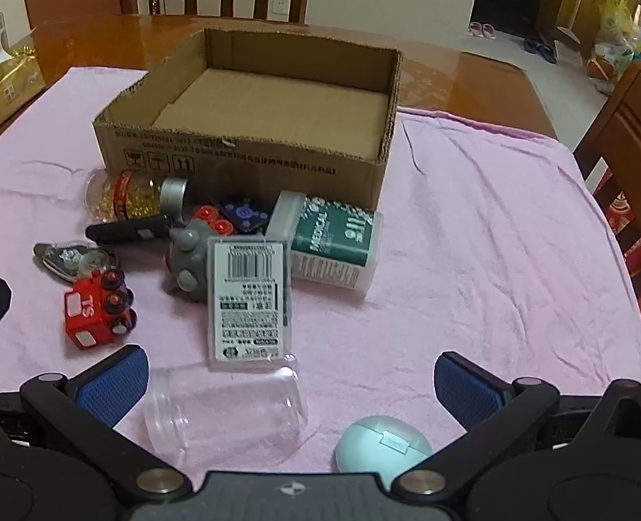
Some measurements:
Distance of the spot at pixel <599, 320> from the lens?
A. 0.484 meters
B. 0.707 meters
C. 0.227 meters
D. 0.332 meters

D

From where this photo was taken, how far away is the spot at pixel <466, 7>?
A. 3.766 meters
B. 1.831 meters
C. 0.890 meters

B

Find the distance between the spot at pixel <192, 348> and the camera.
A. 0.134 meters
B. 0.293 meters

B

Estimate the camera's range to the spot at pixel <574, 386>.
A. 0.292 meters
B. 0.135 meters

A

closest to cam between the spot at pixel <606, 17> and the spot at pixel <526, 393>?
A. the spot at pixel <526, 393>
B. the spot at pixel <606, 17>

A

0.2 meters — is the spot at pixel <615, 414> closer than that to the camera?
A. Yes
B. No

A

